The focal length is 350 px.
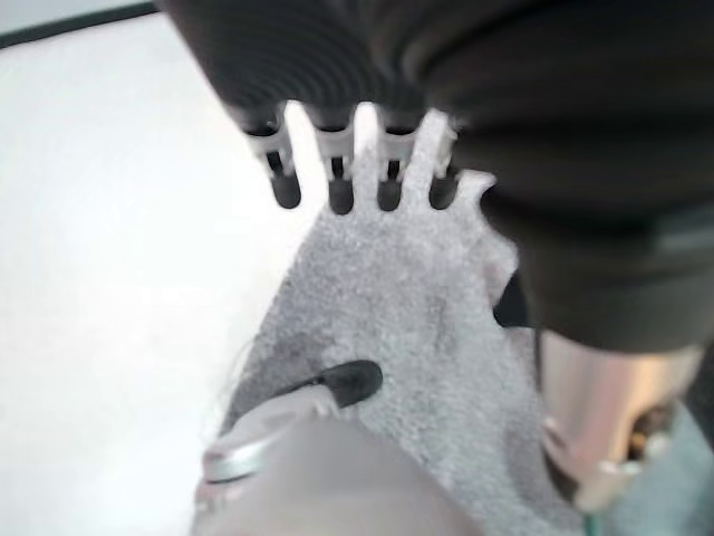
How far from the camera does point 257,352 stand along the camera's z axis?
2.010 feet

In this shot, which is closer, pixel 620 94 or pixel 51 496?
pixel 620 94

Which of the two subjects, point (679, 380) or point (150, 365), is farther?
point (150, 365)

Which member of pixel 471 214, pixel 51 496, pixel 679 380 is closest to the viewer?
pixel 679 380

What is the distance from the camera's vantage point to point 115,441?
0.564 metres

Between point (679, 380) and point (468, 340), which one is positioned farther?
point (468, 340)

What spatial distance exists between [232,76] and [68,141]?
2.999ft

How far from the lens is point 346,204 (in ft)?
0.593

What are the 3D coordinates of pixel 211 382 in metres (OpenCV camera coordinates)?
(-0.268, 0.165, 0.603)

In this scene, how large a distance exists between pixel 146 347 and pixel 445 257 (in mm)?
580

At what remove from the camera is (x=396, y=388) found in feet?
2.018

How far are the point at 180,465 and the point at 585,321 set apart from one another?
668mm

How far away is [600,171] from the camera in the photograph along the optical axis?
0.045m

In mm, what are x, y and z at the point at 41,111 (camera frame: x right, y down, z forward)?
(-700, -379, 741)

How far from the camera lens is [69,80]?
77.2 cm

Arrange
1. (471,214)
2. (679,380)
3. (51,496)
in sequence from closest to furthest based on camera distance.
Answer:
1. (679,380)
2. (51,496)
3. (471,214)

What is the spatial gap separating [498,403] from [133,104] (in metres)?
0.976

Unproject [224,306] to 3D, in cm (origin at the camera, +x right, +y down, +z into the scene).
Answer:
(-26.2, 3.6, 64.4)

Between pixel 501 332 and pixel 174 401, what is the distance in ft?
1.969

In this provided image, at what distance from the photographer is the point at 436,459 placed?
58.6cm

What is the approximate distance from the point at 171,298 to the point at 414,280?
0.457 m

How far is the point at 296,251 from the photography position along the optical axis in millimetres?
689

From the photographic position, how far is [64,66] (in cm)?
78.4
